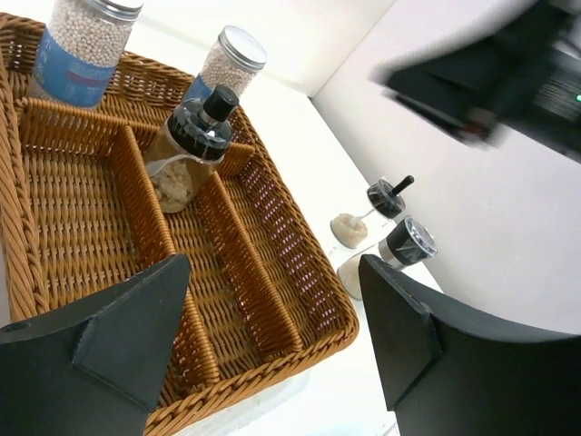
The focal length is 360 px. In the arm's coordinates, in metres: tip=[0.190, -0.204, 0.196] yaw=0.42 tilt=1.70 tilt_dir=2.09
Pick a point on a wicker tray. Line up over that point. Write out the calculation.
Wicker tray: at (269, 312)
Where the gripper would land: (122, 402)
Error right in the picture ≈ 0.094 m
Error up in the picture ≈ 0.092 m
Picture right, in the arm's axes = (cos(yaw), sin(yaw)) = (cos(0.42), sin(0.42)) = (0.913, 0.408)
Picture up, in the arm's axes = (-sin(yaw), cos(yaw)) = (-0.408, 0.913)
Move = error right × picture right + error up × picture up = 0.094 × (0.913, 0.408) + 0.092 × (-0.408, 0.913) = (0.048, 0.122) m
Goal = tip + move = (0.190, -0.204) + (0.048, 0.122) = (0.238, -0.082) m
Distance to move = √(0.048² + 0.122²) = 0.131 m
Lined up already (within 0.02 m)? 0.131 ≥ 0.02, so no
